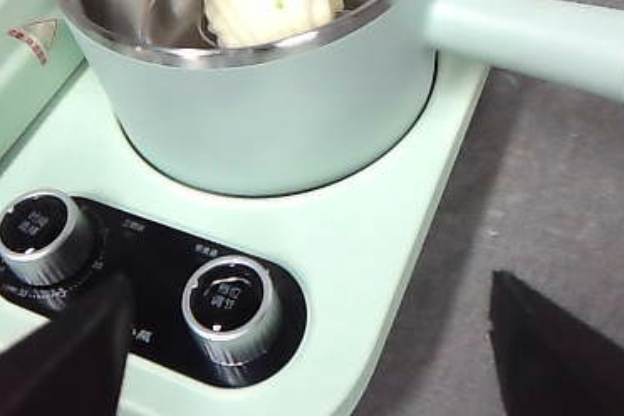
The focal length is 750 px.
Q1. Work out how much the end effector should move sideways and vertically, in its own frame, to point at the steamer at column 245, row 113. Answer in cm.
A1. It's 2.3 centimeters left and 2.4 centimeters down.

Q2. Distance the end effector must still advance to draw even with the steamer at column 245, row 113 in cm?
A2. 14.9 centimeters in the pointing direction.

